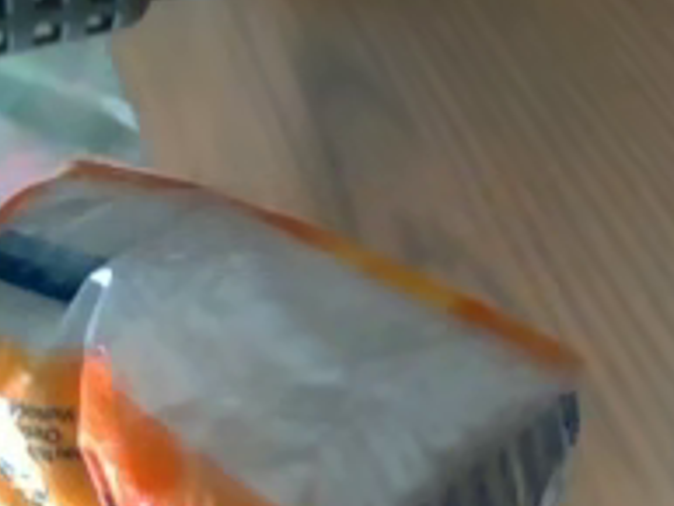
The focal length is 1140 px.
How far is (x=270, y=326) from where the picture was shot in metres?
0.082

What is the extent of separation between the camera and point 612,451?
0.793 ft

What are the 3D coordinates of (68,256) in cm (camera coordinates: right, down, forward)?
(-2.2, 0.0, 9.4)

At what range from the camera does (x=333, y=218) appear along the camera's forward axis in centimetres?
38.9

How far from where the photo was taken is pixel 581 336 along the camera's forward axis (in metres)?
0.247

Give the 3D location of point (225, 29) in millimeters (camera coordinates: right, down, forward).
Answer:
(-47, -93, 485)

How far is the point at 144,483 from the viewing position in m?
0.076

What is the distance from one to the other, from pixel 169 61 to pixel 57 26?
136 millimetres

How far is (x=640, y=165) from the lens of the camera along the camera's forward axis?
0.219 metres

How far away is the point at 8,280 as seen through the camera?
94mm

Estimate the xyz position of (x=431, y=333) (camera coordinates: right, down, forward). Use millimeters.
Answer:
(7, 6, 81)

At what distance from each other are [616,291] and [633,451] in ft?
0.110

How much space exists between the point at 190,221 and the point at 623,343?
0.157 meters

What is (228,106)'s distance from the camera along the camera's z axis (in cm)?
49.7

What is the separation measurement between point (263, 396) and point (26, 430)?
0.026m

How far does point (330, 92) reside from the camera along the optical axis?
37.5 cm

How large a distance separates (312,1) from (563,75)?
0.516 feet

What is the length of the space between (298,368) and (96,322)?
0.019m
